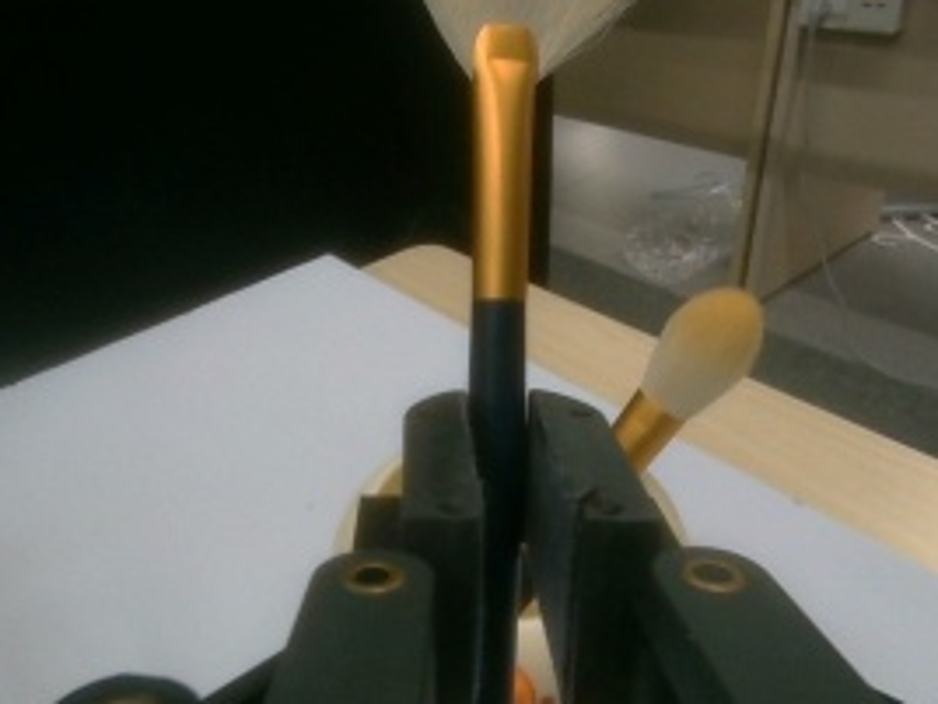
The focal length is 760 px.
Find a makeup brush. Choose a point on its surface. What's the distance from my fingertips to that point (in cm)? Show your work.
Where the fingertips would meet: at (485, 447), depth ≈ 11.2 cm
Makeup brush: at (708, 348), depth ≈ 19.8 cm
Forward = object depth − fingertip depth = 19.8 − 11.2 = 8.6 cm
Right of the fingertips ≈ 6.5 cm
Down from the fingertips ≈ -2.1 cm
Distance = √(forward² + right² + down²) = √(8.6² + 6.5² + (-2.1)²) = 11.0 cm
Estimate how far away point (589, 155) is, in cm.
249.5
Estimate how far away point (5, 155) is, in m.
0.473
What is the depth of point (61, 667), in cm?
30.7
